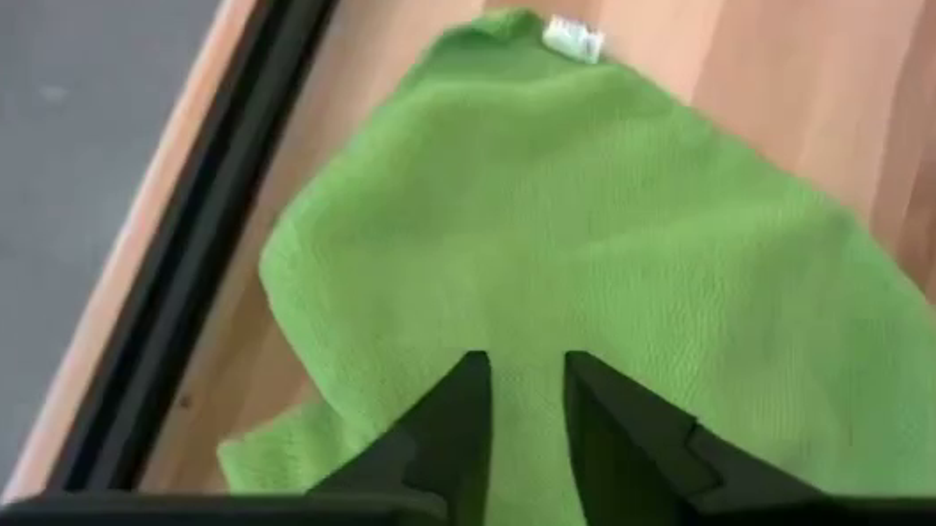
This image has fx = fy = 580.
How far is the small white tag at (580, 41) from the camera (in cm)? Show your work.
Physical span ≈ 2.4 cm
Opposite edges: (543, 32), (604, 47)
Span in pixels = sqrt((604 - 543)^2 + (47 - 32)^2) = 63 px
Depth = focal length * physical span / span in pixels = 580 * 2.4 / 63 = 22.1 cm
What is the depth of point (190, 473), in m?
0.197
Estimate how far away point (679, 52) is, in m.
0.220
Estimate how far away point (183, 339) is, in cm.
19.6
